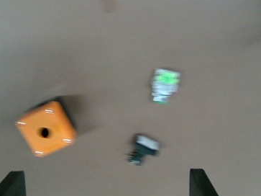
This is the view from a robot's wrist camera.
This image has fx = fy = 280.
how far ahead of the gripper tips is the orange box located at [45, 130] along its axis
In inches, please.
13.4 in
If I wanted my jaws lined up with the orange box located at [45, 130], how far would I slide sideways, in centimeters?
left: 13.9 cm
